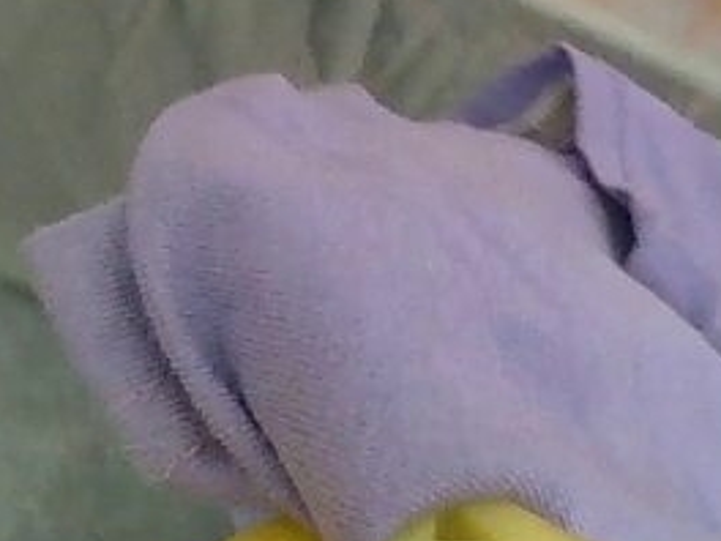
Note to self: check how much farther pixel 378,66 is from the camera than the taupe garment at 124,6. I need it in millimetres. Roughly is fine. -> 85
Distance from camera to pixel 315,50: does it exceed 300 millimetres? (Y/N) -> Y
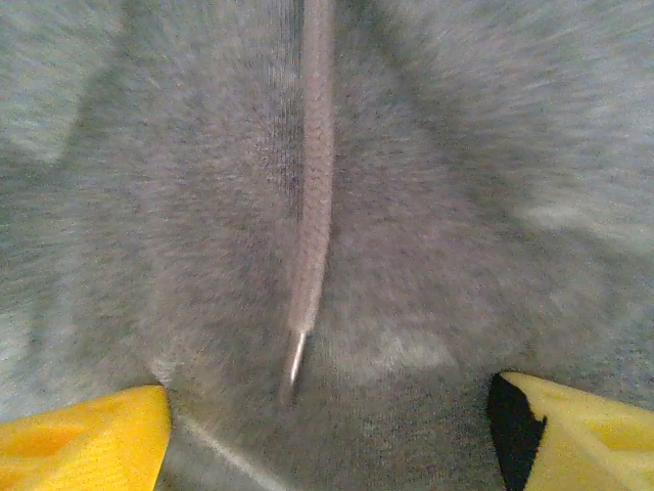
Distance from camera to pixel 560,310: does it exceed 58 millimetres? (Y/N) -> Y
